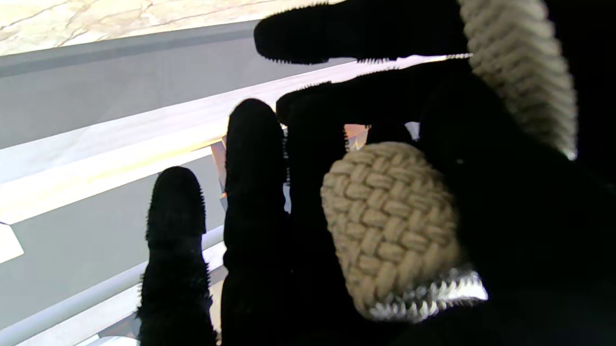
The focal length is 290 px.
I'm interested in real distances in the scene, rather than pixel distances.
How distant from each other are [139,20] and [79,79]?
9.1 centimetres

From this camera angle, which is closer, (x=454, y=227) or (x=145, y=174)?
(x=454, y=227)

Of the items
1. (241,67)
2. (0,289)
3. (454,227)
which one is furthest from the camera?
(241,67)

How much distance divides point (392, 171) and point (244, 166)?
1.85 inches

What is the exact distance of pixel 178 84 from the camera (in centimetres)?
36.0

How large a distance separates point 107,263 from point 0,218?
99 millimetres

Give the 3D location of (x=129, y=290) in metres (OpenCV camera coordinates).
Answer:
(-0.192, 0.126, 0.311)

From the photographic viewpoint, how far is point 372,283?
59mm

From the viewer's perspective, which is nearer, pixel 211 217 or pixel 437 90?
pixel 437 90

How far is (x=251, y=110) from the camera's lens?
93 mm

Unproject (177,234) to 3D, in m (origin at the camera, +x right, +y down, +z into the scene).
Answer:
(-0.048, 0.023, 0.107)

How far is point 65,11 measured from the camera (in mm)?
244

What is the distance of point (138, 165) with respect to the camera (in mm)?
329

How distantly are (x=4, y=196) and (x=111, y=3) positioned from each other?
0.205m

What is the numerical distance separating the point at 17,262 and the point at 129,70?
22.2 centimetres

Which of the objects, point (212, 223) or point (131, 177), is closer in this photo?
point (131, 177)

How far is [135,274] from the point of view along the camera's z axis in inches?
12.41

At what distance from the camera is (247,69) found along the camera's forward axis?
1.325 feet

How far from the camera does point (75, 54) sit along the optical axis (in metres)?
0.313

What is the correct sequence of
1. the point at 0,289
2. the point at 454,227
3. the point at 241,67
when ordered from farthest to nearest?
the point at 241,67 > the point at 0,289 > the point at 454,227

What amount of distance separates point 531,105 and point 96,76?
0.389 metres

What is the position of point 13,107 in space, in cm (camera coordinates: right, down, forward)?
(-28.6, -6.4, 28.5)

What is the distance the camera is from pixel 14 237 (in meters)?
0.273
